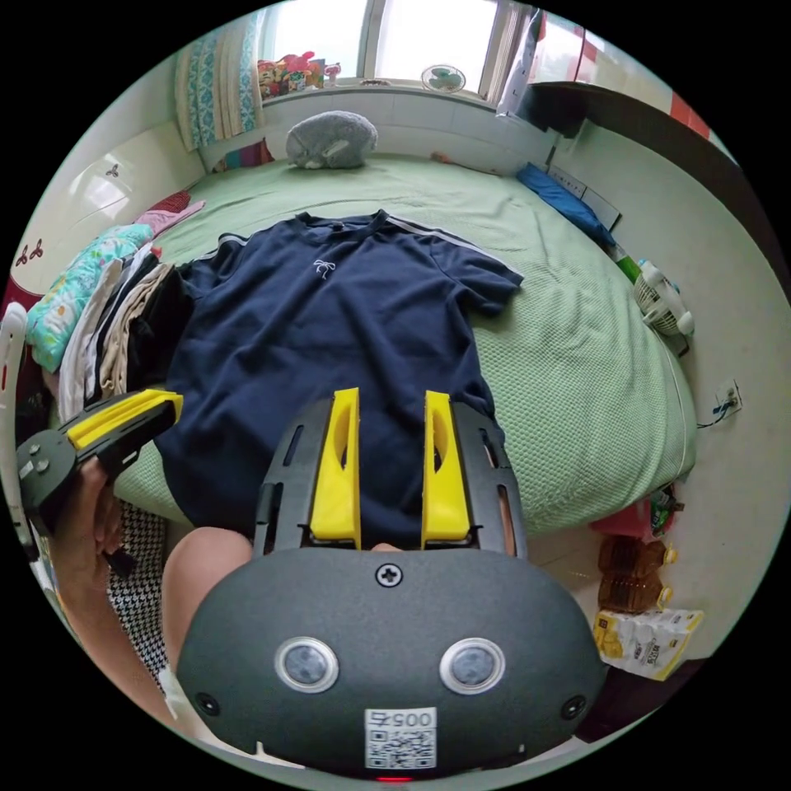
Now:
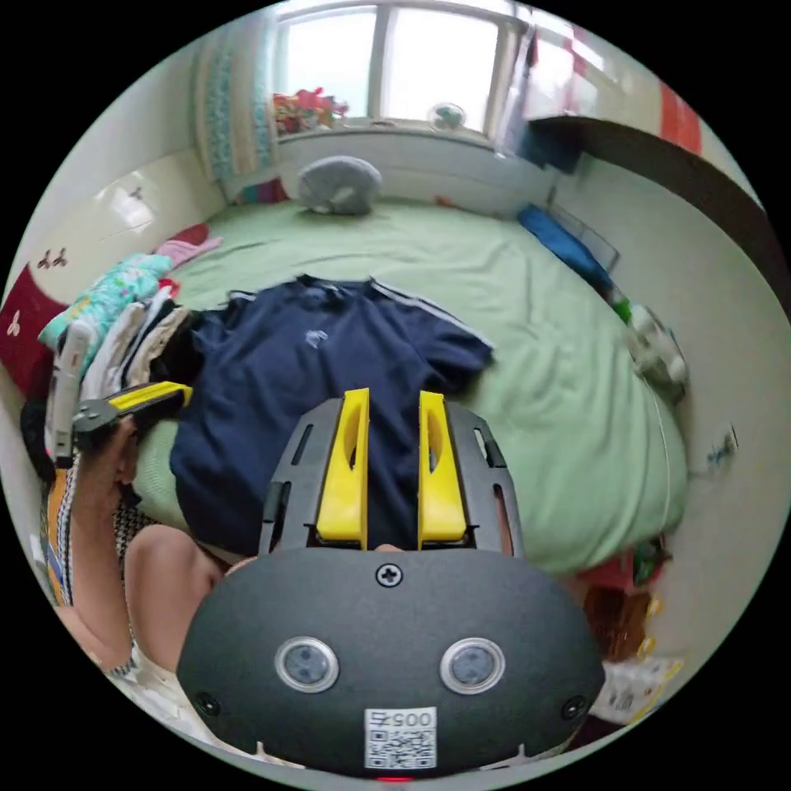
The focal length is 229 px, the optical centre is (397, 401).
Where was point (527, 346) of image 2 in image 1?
[551, 286]
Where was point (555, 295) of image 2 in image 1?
[566, 245]
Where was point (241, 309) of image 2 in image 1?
[234, 253]
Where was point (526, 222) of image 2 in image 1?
[526, 181]
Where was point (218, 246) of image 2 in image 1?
[202, 208]
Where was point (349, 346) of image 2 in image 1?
[365, 274]
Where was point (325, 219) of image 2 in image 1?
[317, 173]
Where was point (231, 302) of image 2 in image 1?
[222, 247]
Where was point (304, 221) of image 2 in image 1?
[294, 176]
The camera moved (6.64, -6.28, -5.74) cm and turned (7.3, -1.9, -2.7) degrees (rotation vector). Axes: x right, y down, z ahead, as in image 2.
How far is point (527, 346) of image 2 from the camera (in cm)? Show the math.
In image 1: (551, 286)
Lens distortion: too large to triangulate
Estimated depth ~ 49.6 cm
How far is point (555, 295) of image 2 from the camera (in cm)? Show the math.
In image 1: (566, 245)
Lens distortion: too large to triangulate
Estimated depth ~ 66.8 cm
